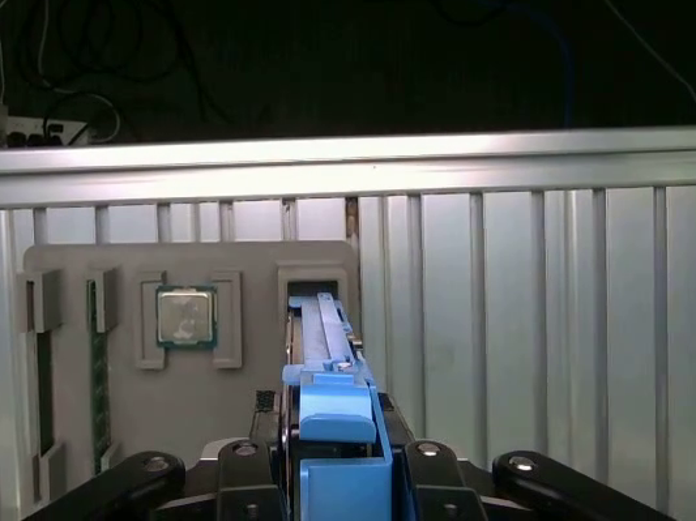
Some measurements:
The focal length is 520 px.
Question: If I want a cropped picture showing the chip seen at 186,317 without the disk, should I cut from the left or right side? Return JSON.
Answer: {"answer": "right"}

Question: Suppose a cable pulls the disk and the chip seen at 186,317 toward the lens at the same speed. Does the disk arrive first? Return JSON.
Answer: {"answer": "yes"}

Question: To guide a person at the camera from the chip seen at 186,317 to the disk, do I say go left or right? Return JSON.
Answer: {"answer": "right"}

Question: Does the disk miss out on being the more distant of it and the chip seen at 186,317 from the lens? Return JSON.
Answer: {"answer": "yes"}

